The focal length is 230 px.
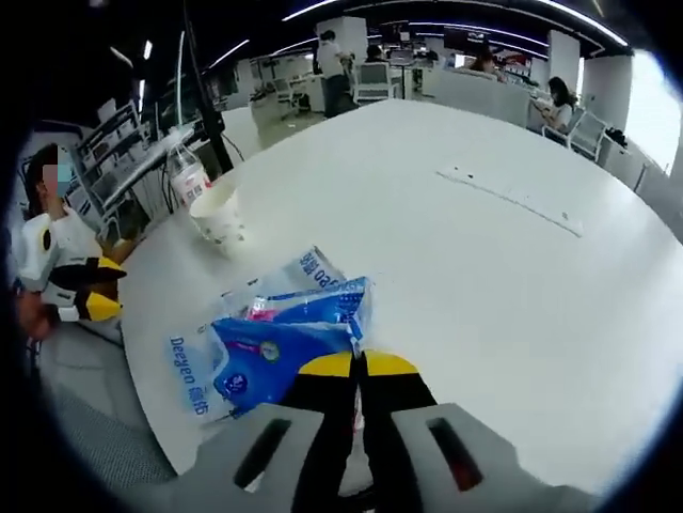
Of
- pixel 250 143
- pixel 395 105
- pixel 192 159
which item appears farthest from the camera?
pixel 250 143

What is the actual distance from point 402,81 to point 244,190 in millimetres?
3411

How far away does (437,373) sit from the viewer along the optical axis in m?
0.159

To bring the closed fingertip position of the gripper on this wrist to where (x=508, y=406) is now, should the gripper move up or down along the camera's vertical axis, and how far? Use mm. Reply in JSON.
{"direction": "down", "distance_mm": 79}

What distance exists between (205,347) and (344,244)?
7.94 inches

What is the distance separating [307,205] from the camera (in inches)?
13.23

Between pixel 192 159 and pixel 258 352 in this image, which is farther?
pixel 192 159

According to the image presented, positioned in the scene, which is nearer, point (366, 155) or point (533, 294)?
point (533, 294)

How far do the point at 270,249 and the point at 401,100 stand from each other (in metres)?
0.923

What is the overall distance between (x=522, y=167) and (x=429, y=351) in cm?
46.1

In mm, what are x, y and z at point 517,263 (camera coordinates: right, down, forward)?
(199, 16, 218)

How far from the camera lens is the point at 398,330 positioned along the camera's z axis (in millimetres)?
192

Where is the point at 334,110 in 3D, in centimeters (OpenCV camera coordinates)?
(-27.3, -227.5, 317.4)

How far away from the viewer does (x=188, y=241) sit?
0.324 metres

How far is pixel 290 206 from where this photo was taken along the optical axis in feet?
1.115

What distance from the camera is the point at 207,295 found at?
0.241 meters

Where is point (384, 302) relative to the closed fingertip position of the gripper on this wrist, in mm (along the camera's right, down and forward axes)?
(21, -4, 85)

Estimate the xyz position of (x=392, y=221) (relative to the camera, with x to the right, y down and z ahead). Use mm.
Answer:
(53, -37, 290)

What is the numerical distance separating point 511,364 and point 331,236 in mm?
251

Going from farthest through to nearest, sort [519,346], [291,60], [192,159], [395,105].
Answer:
[291,60] → [395,105] → [192,159] → [519,346]

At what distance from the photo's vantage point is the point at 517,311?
0.180 metres

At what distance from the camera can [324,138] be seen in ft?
1.767

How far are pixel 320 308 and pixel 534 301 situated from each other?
22.4 cm

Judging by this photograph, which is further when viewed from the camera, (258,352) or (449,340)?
(449,340)

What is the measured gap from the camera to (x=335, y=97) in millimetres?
3019

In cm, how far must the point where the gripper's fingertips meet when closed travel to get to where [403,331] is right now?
7.5

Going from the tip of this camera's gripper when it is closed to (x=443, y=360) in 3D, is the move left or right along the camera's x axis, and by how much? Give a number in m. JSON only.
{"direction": "right", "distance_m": 0.068}
